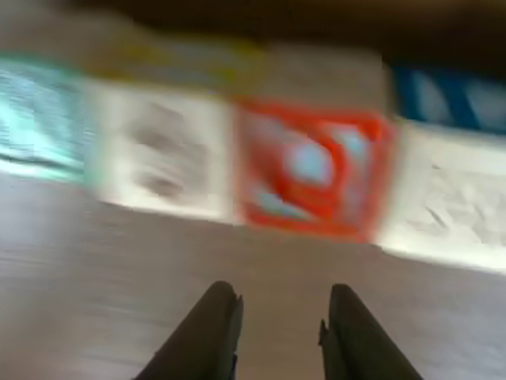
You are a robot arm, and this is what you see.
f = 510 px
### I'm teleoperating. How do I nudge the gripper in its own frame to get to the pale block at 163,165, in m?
left 0.024 metres; up 0.018 metres; forward 0.022 metres

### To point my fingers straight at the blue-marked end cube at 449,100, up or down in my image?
up

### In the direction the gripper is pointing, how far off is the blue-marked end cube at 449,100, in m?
about 0.027 metres

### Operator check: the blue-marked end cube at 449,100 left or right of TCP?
right

